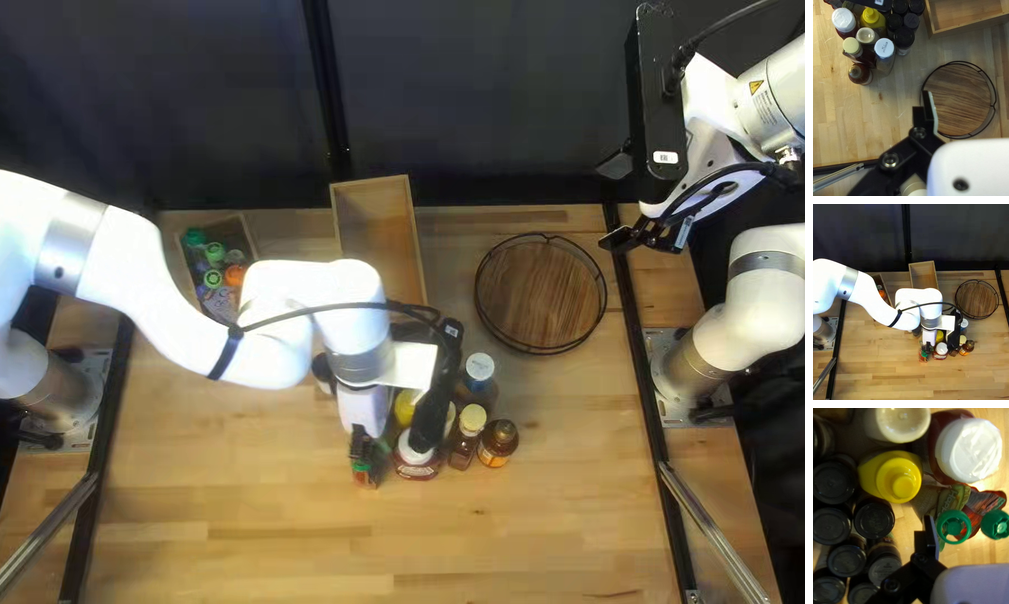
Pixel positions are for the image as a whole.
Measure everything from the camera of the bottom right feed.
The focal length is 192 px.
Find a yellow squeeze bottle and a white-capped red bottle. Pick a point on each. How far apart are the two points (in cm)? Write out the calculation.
Yellow squeeze bottle: pixel (899, 481), depth ≈ 14.7 cm
White-capped red bottle: pixel (968, 451), depth ≈ 15.7 cm
Offset in the image plane ≈ 6.1 cm
Depth offset = 15.7 - 14.7 = 1.0 cm
Straight-line distance = √(offset in the image plane² + depth offset²) = √(6.1² + 1.0²) = 6.2 cm
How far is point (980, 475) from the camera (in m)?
0.167
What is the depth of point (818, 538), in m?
0.199
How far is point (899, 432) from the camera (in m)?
0.152
